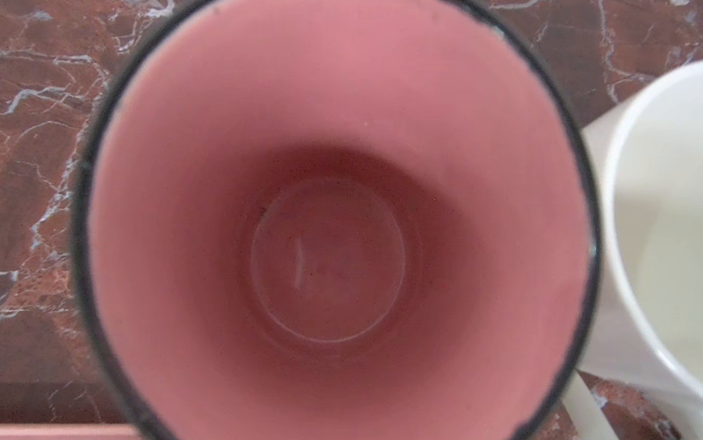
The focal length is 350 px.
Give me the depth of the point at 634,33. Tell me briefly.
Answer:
The distance between the lens and the point at 634,33 is 21.9 centimeters.
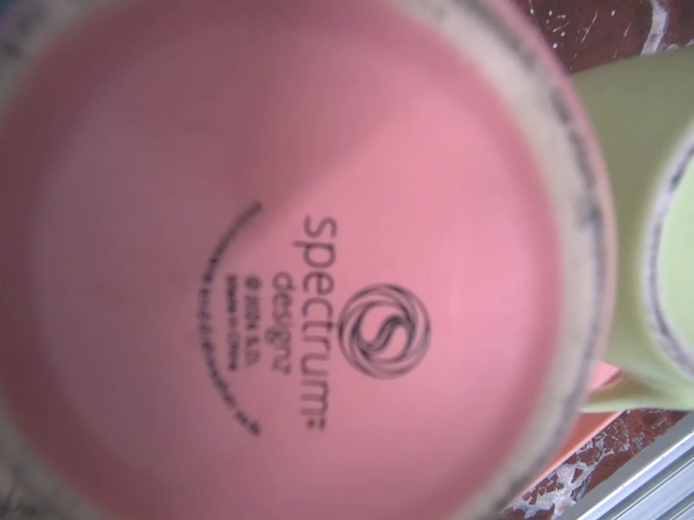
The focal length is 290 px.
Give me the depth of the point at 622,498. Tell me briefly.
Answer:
The distance between the lens and the point at 622,498 is 18.8 centimeters.
